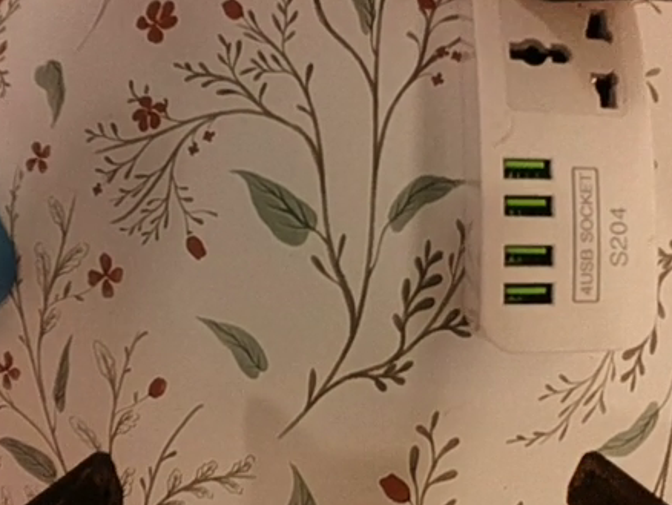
**In the picture, is moving to the adapter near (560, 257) from the centre a move away from or towards the right edge?
[a] towards [b] away from**
a

**In an image editor, if I drag the gripper horizontally until it overlaps the adapter, which direction, right or left, do I drag?
[a] left [b] right**
b

